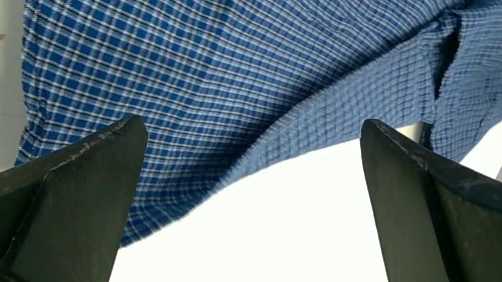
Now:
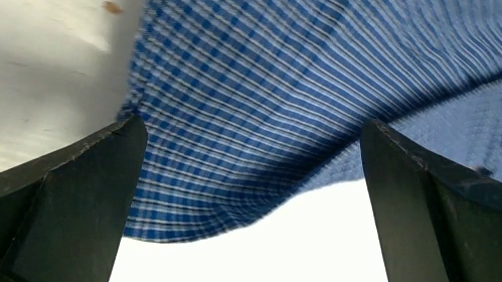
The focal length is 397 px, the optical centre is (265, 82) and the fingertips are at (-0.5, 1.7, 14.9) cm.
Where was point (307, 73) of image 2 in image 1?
[212, 62]
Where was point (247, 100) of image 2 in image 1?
[156, 98]
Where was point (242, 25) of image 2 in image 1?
[131, 27]
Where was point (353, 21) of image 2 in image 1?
[247, 5]
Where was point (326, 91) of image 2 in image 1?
[238, 76]
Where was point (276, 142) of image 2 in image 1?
[199, 135]
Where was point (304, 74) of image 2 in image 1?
[209, 63]
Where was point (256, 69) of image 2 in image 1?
[156, 68]
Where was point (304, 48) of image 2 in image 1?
[202, 39]
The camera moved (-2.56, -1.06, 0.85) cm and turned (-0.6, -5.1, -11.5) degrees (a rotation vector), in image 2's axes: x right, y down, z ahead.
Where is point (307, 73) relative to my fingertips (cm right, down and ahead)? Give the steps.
In image 1: (212, 62)
Lens distortion: small
Corrected for the turn = (212, 62) rotated by (0.6, 5.1, 11.5) degrees = (253, 51)
Disparity in x = 253 - 307 = -54 px
Pixels from centre = 253 - 265 = -12 px
Depth = (focal length * move right - pixels from centre * move ahead) / disparity = (397 * (-2.56) - (-12) * 0.85) / (-54) = (-1016.32 - (-10.2)) / (-54) = -1006.12 / (-54) = 18.6 cm
Right of the camera = (x - centre x) * depth / focal length = (307 - 265) * 18.6 / 397 = 2.0 cm
Down from the camera = (y - centre y) * depth / focal length = (73 - 82) * 18.6 / 397 = -0.4 cm
From the fingertips = (right, down, depth) - fingertips = (2.0, -0.4, 18.6) - (-0.5, 1.7, 14.9) = (2.5, -2.1, 3.7) cm
Would closing now pinch that exact spot? no
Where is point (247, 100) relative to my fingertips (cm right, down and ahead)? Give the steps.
In image 1: (156, 98)
Lens distortion: small
Corrected for the turn = (156, 98) rotated by (0.6, 5.1, 11.5) degrees = (192, 75)
Disparity in x = 192 - 247 = -55 px
Pixels from centre = 192 - 265 = -73 px
Depth = (focal length * move right - pixels from centre * move ahead) / disparity = (397 * (-2.56) - (-73) * 0.85) / (-55) = (-1016.32 - (-62.05)) / (-55) = -954.27 / (-55) = 17.4 cm
Right of the camera = (x - centre x) * depth / focal length = (247 - 265) * 17.4 / 397 = -0.8 cm
Down from the camera = (y - centre y) * depth / focal length = (100 - 82) * 17.4 / 397 = 0.8 cm
From the fingertips = (right, down, depth) - fingertips = (-0.8, 0.8, 17.4) - (-0.5, 1.7, 14.9) = (-0.3, -0.9, 2.5) cm
Would closing now pinch that exact spot? no
